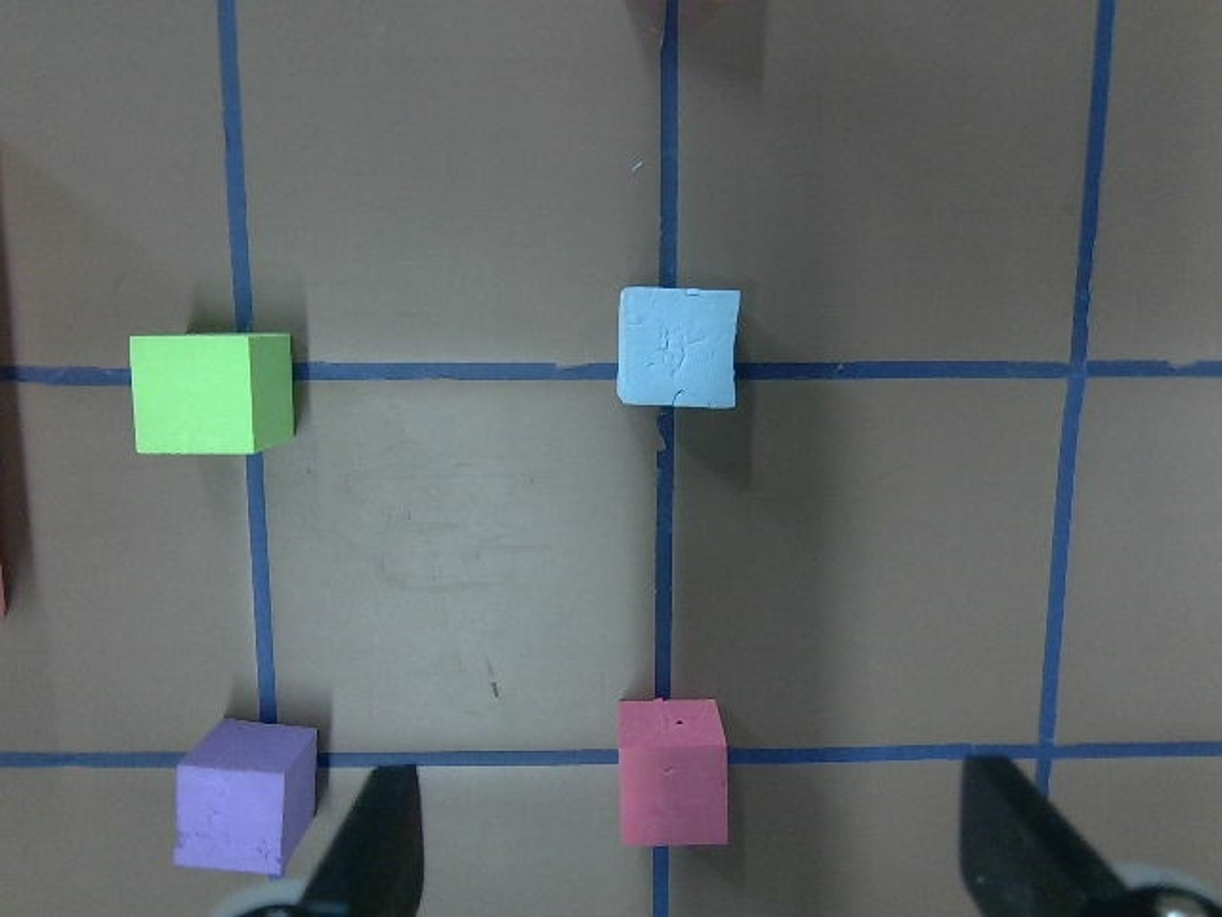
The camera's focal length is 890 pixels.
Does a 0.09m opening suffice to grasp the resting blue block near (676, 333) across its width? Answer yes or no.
Yes.
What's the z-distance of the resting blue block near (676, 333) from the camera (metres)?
0.450
